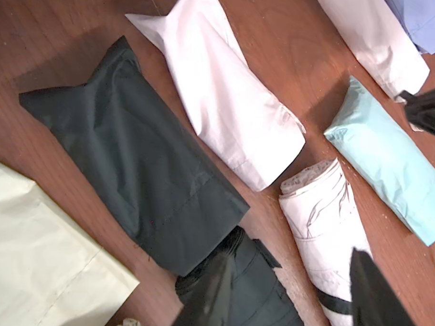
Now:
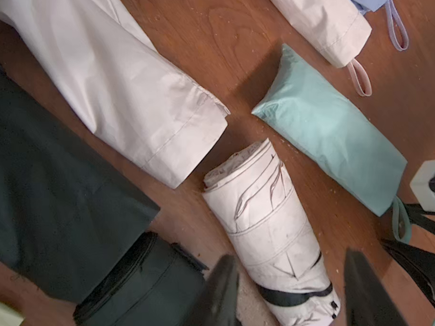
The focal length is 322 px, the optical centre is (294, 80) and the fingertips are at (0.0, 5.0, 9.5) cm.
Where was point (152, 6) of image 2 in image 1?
[247, 34]
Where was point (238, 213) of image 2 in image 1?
[311, 221]
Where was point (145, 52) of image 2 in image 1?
[247, 73]
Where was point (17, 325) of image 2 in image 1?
[134, 286]
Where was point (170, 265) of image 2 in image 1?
[254, 257]
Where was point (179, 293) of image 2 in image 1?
[261, 284]
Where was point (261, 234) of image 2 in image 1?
[328, 243]
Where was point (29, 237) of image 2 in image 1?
[149, 215]
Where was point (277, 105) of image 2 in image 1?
[346, 129]
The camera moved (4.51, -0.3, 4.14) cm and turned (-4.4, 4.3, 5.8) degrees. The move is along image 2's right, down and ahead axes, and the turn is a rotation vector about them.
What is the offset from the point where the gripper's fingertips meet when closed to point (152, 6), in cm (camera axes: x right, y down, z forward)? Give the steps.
In image 1: (247, 34)
Lens distortion: small
Corrected for the turn = (247, 34) rotated by (4.4, -4.3, -5.8) degrees = (215, 14)
Parallax in x = 215 − 152 = 63 px
Pixels from centre = 215 − 294 = -79 px
Depth = (focal length × move right − pixels from centre × move ahead) / parallax = (322 × 4.51 − (-79) × 4.14) / 63 = (1452.22 − (-327.06)) / 63 = 1779.28 / 63 = 28.2 cm
Right of the camera ≈ -12.5 cm
Down from the camera ≈ -6.1 cm
From the fingertips = (right, down, depth) − fingertips = (-12.5, -6.1, 28.2) − (0.0, 5.0, 9.5) = (-12.5, -11.1, 18.7) cm
If I closed now, would that point be between the fingertips? no
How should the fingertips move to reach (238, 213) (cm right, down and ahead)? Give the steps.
In image 1: (311, 221)
Lens distortion: small
Corrected for the turn = (311, 221) rotated by (4.4, -4.3, -5.8) degrees = (299, 191)
Parallax in x = 299 − 238 = 61 px
Pixels from centre = 299 − 294 = 5 px
Depth = (focal length × move right − pixels from centre × move ahead) / parallax = (322 × 4.51 − 5 × 4.14) / 61 = (1452.22 − 20.7) / 61 = 1431.52 / 61 = 23.5 cm
Right of the camera ≈ -4.1 cm
Down from the camera ≈ 9.1 cm
From the fingertips = (right, down, depth) − fingertips = (-4.1, 9.1, 23.5) − (0.0, 5.0, 9.5) = (-4.1, 4.1, 14.0) cm
If I closed now, would that point be between the fingertips? no
